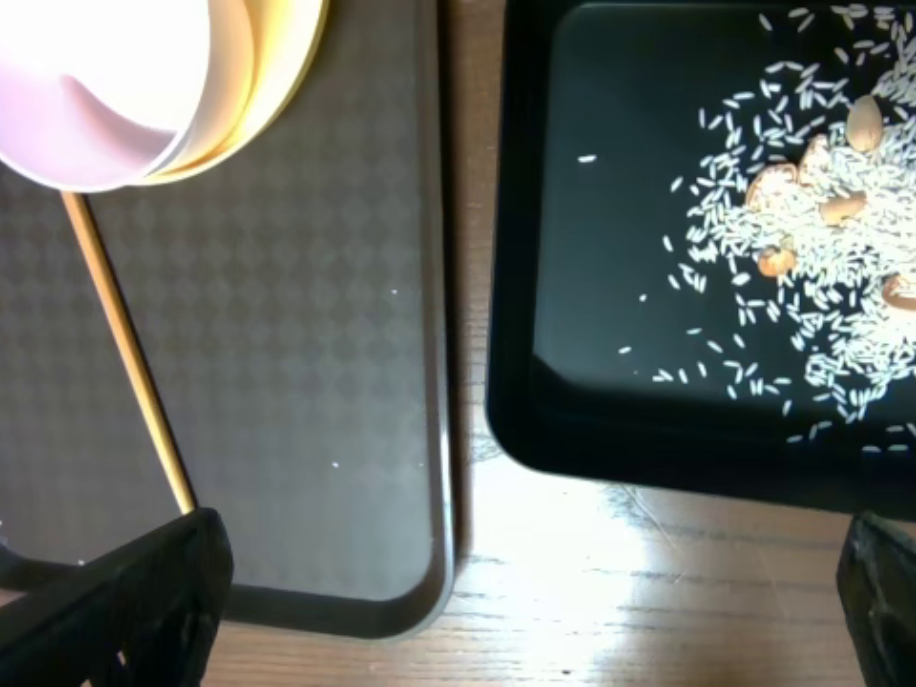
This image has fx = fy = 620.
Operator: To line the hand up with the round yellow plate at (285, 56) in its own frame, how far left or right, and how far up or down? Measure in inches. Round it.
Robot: left by 4, up by 3
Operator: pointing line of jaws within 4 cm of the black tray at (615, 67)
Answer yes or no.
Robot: no
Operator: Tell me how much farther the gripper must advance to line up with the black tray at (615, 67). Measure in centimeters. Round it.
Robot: 19
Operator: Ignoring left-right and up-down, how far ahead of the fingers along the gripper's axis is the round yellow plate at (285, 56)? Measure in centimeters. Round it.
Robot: 19
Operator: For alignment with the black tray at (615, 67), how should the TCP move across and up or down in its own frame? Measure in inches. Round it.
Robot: right by 1, up by 3
